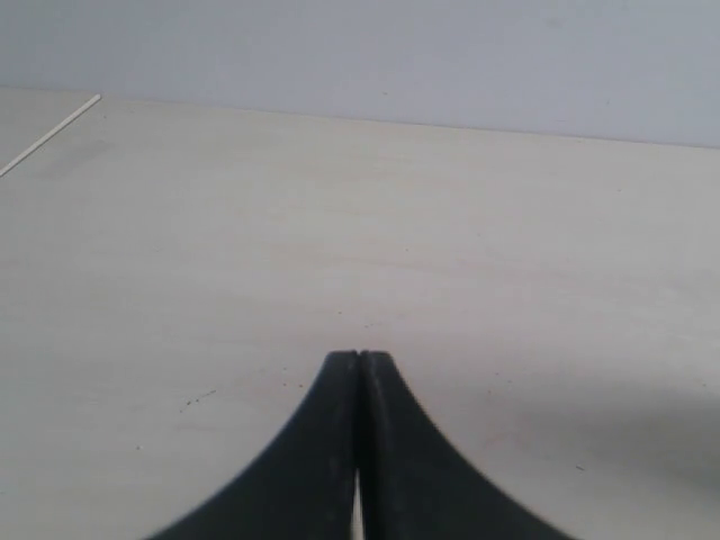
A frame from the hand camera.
camera depth of the spot at x=521, y=320: 391mm
the spot at x=622, y=230 camera distance: 494mm
the spot at x=53, y=259 observed depth: 417mm
estimated depth of the spot at x=197, y=54: 629mm
distance the spot at x=197, y=54 to the spot at x=622, y=230: 481mm
the spot at x=137, y=503 depth: 271mm
extra camera distance the spot at x=703, y=101 compared to the spot at x=228, y=500: 548mm
